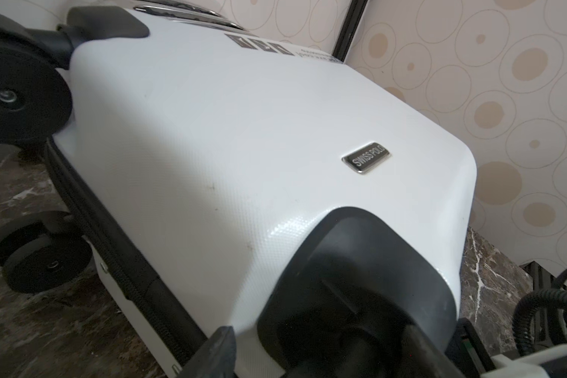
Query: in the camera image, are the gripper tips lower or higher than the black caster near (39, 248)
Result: lower
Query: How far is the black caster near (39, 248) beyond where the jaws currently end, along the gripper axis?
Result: 10.8 centimetres
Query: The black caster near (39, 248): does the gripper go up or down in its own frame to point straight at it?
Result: down
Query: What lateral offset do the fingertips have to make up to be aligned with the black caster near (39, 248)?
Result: left: 23.4 centimetres
